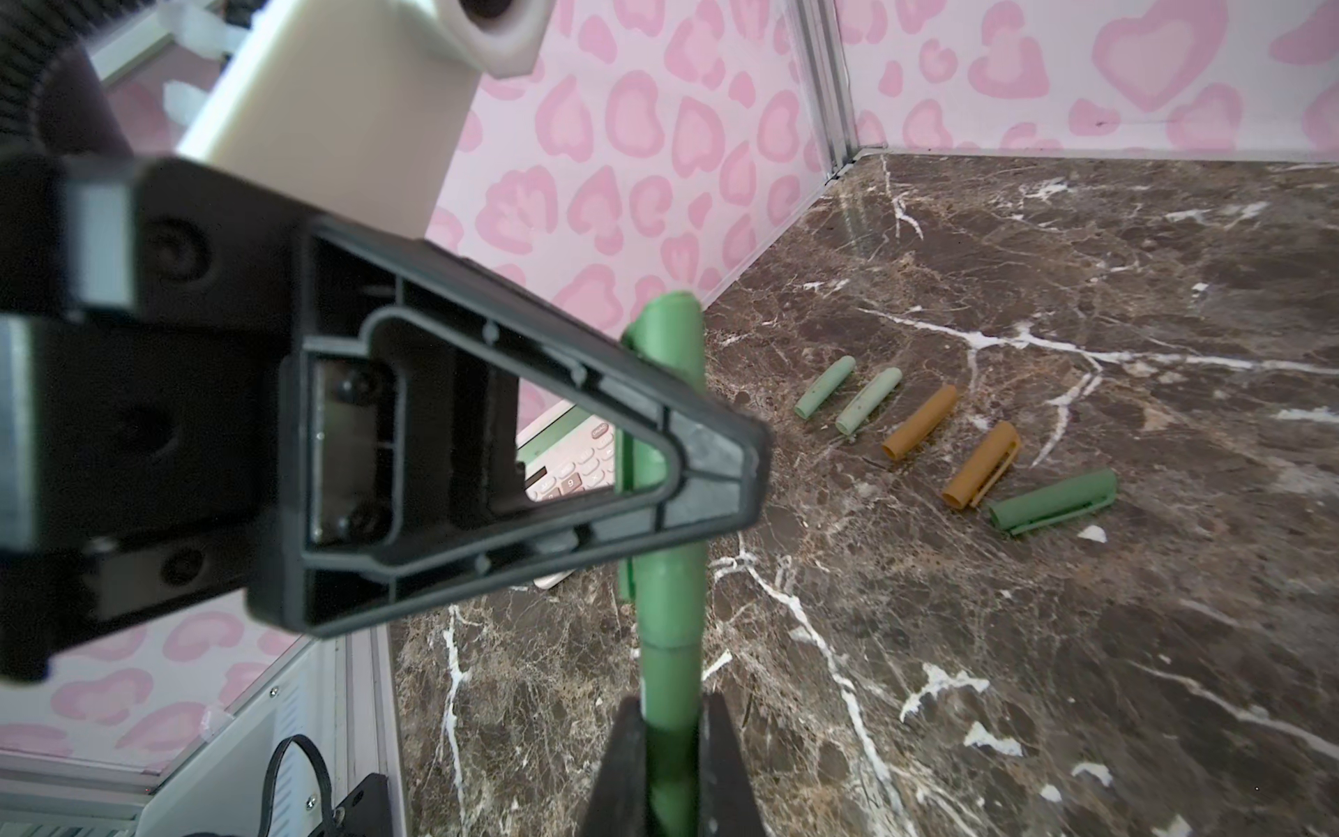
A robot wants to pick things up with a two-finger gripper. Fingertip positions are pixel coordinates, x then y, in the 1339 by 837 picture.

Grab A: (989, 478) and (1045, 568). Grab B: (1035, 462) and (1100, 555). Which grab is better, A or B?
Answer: B

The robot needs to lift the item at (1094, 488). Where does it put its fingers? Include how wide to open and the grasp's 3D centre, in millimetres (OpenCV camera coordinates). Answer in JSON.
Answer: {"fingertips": [[1037, 484], [1077, 534]], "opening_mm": 30, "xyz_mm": [210, 44, 250]}

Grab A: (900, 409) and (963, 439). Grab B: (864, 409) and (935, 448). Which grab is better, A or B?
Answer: A

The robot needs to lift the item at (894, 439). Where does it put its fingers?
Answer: [[902, 417], [947, 444]]

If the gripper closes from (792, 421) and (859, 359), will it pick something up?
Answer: Yes

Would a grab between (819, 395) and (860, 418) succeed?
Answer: No

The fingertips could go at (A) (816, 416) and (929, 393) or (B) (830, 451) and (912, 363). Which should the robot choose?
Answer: B

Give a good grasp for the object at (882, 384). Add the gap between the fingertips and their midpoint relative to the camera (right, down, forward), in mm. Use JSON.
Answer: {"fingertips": [[849, 395], [891, 416]], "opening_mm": 37, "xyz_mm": [150, -10, 342]}

